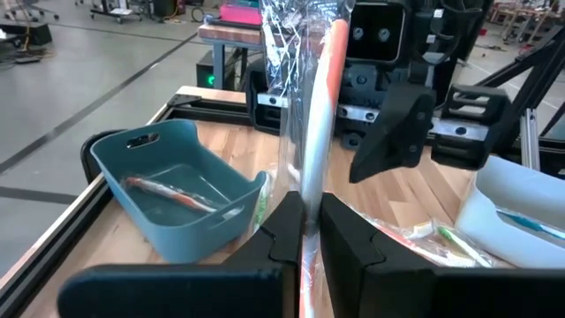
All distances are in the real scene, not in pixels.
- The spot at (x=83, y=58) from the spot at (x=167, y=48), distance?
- 1.12 meters
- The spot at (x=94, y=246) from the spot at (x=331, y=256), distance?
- 0.34 meters
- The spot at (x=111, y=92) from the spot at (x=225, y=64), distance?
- 1.61 meters
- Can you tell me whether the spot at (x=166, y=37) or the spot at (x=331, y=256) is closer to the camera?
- the spot at (x=331, y=256)
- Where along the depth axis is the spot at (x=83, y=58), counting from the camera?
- 3.43 meters
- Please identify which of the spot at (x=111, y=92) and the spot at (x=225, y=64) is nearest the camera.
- the spot at (x=225, y=64)
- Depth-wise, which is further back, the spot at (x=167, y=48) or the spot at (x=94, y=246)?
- the spot at (x=167, y=48)
